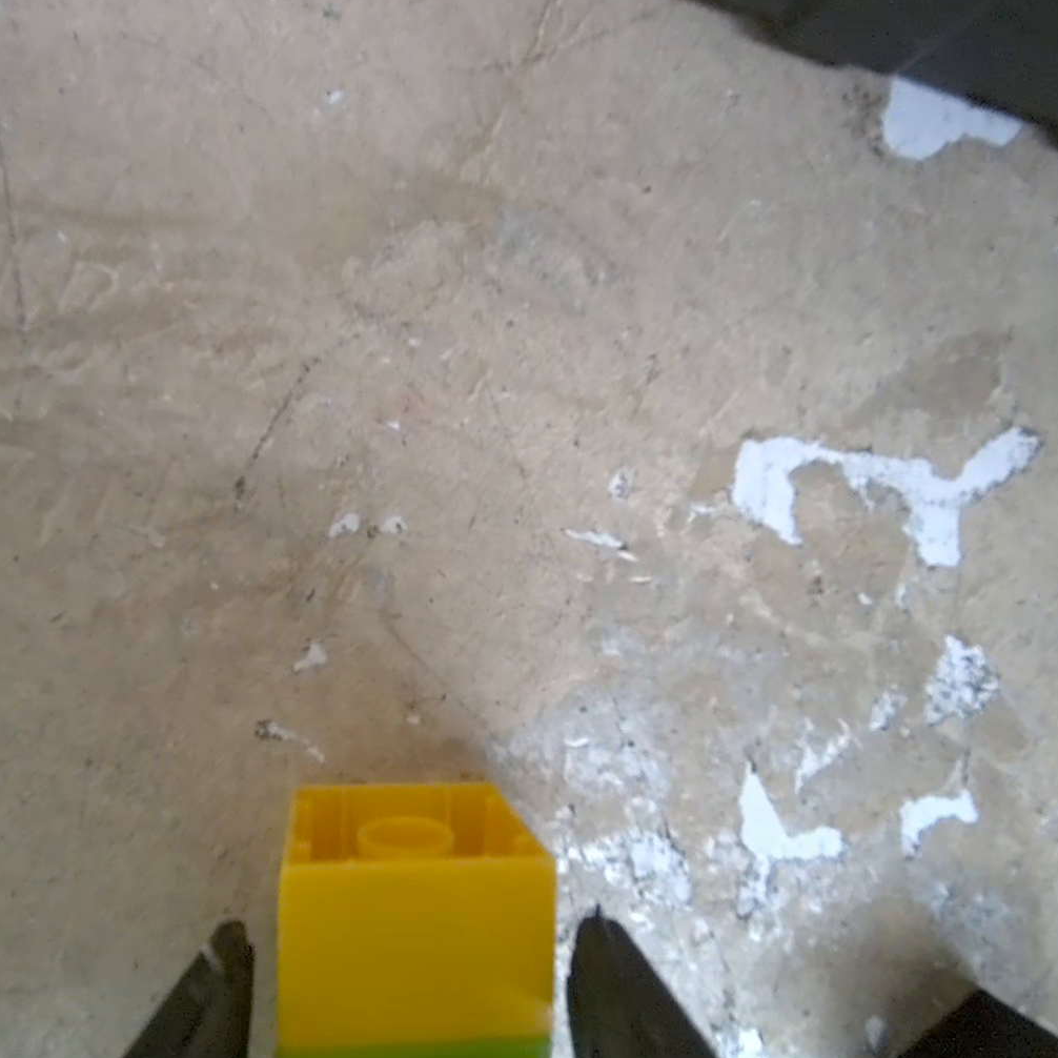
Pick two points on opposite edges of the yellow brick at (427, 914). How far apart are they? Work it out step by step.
Real size ~ 3.1 cm
Opposite edges: (280, 919), (554, 911)
Size in the image = sqrt((554 - 280)**2 + (919 - 911)**2) = 274 px
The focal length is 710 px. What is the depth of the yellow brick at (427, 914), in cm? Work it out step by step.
Depth = focal length * real size / size in the image = 710 * 3.1 / 274 = 8.0 cm
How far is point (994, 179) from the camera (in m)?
0.13
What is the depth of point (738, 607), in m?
0.12
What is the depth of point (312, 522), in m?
0.11
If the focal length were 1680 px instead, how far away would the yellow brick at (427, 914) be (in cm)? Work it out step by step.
Depth = focal length * real size / size in the image = 1680 * 3.1 / 274 = 19.0 cm
